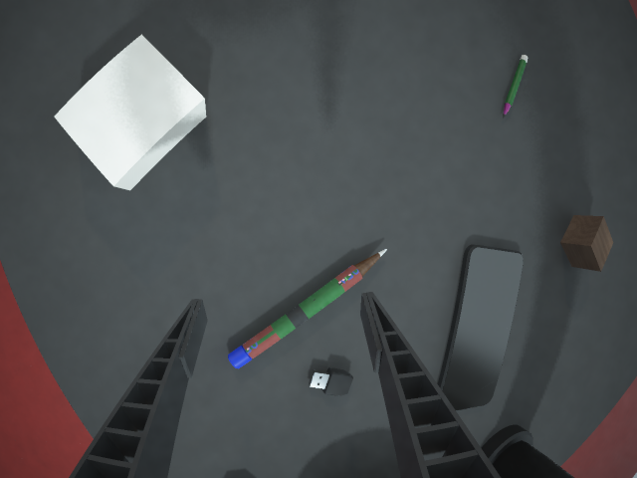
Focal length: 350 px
(1) How do the marker @ column 302, row 312 and the block @ column 132, row 114 compare, which is closer to the camera?
Solution: the block
(2) How do the plug @ column 331, row 381 and the pen @ column 515, row 84 compare, which is closer to the camera?
Solution: the plug
(3) How do point column 241, row 442 and the phone @ column 480, row 325 compare, which is closer to the camera?
Solution: point column 241, row 442
(4) How do point column 429, row 277 and point column 177, row 315 compare, which is closer to the camera?
Solution: point column 177, row 315
(5) How do the cube @ column 587, row 242 and point column 277, row 77 compare, which is closer to the camera?
Solution: point column 277, row 77
(6) How do point column 586, row 435 and point column 443, row 172 compare, which is closer to the camera?
Solution: point column 443, row 172
(7) What's the depth to point column 125, row 99 (centimetres)? No need to be exact. Write numbers in words.
Solution: sixteen centimetres
